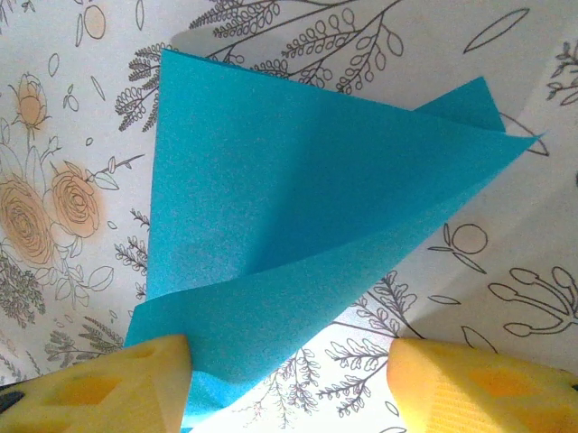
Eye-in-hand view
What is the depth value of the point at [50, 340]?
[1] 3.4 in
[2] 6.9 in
2
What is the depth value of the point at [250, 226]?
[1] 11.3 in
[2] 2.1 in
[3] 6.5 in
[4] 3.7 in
4
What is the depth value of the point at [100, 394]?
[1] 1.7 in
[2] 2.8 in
2
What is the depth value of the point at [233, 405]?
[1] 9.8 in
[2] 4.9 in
2
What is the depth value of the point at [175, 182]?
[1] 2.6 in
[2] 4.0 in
2
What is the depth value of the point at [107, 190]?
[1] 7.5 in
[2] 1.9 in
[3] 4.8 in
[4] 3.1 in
3
